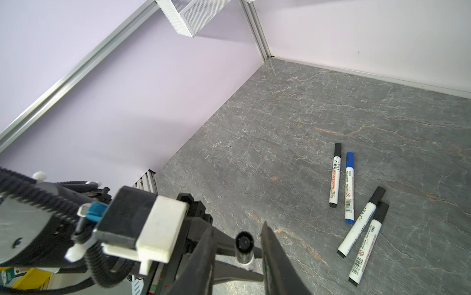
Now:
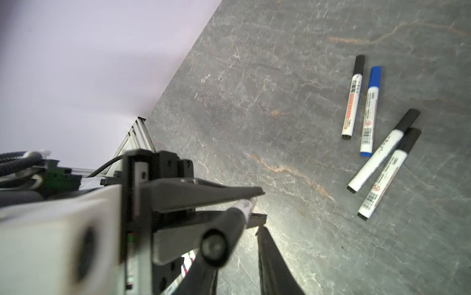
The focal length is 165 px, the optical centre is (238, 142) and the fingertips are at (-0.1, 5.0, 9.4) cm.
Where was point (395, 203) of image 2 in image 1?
[379, 269]
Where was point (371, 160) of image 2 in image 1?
[354, 227]
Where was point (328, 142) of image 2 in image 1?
[319, 208]
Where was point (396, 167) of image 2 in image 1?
[374, 234]
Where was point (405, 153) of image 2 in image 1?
[379, 223]
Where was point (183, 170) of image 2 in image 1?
[207, 217]
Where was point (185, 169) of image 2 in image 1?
[207, 217]
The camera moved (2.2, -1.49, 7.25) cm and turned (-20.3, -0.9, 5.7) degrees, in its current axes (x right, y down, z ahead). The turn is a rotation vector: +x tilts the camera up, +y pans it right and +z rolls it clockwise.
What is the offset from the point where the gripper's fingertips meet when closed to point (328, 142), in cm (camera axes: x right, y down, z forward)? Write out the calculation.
Same point in image 1: (319, 208)
Lens distortion: small
Without the rotation = (319, 208) rotated by (20.3, 0.9, -5.7) degrees = (320, 139)
Shift in x = 320 - 328 = -8 px, too small to triangulate
Depth by eye ~ 28.9 cm
Right of the camera = (x - centre x) * depth / focal length = (328 - 238) * 28.9 / 165 = 15.8 cm
Down from the camera = (y - centre y) * depth / focal length = (142 - 142) * 28.9 / 165 = 0.0 cm
Offset = (right, down, depth) - fingertips = (15.8, 0.0, 28.9) - (-0.1, 5.0, 9.4) = (15.9, -5.0, 19.5) cm
Between the fingers? no
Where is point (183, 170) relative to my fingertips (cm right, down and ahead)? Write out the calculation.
Same point in image 1: (207, 217)
Lens distortion: small
Without the rotation = (207, 217) rotated by (20.3, 0.9, -5.7) degrees = (216, 156)
Shift in x = 216 - 183 = 33 px
Pixels from centre = 216 - 238 = -22 px
Depth = (focal length * move right - pixels from centre * move ahead) / shift = (165 * 2.2 - (-22) * 7.25) / 33 = (363 - (-159.5)) / 33 = 522.5 / 33 = 15.8 cm
Right of the camera ~ -5.2 cm
Down from the camera ~ 2.5 cm
Offset = (right, down, depth) - fingertips = (-5.2, 2.5, 15.8) - (-0.1, 5.0, 9.4) = (-5.1, -2.5, 6.4) cm
Between the fingers? no
